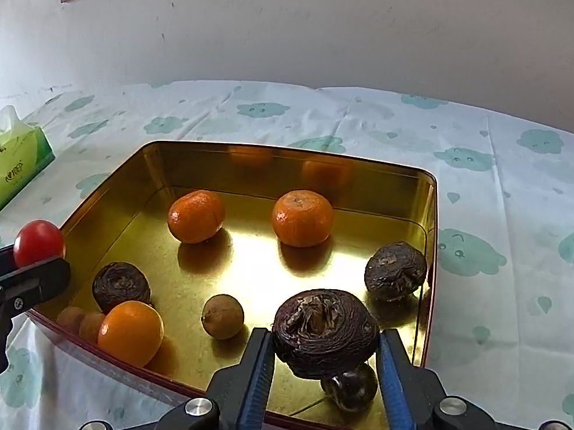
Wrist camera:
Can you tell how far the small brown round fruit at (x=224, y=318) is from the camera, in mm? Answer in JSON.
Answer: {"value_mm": 188}
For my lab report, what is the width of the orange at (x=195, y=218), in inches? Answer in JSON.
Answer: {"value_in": 1.7}
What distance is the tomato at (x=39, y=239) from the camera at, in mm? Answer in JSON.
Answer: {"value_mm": 135}
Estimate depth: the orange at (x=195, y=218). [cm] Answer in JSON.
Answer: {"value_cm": 23.4}
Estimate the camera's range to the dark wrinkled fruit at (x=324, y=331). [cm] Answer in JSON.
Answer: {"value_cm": 11.3}
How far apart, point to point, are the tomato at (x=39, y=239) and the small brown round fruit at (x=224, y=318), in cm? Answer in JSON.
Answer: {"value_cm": 10.9}
